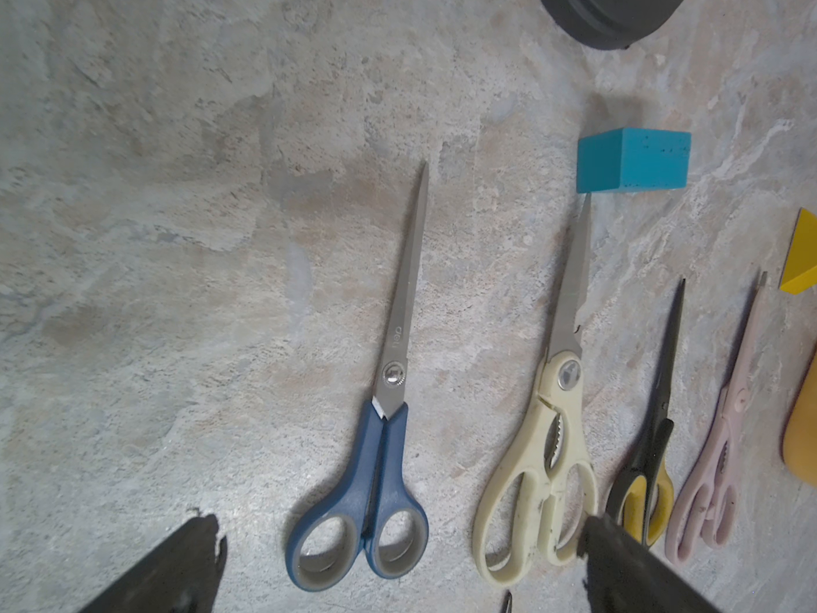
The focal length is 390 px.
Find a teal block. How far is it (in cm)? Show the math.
Pixel: (625, 158)
Endpoints: (577, 161), (689, 158)
Size in the image = √((689 - 577)² + (161 - 158)²) = 112 px
Actual size ≈ 5.4 cm
Distance from the camera = focal length · actual size / size in the image = 390 · 5.4 / 112 = 18.8 cm
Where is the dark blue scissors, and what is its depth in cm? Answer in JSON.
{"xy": [369, 495], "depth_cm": 17.0}
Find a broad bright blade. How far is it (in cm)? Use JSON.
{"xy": [392, 360], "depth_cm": 16.5}
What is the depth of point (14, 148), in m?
0.110
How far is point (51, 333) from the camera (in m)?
0.120
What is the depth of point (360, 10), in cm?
14.2
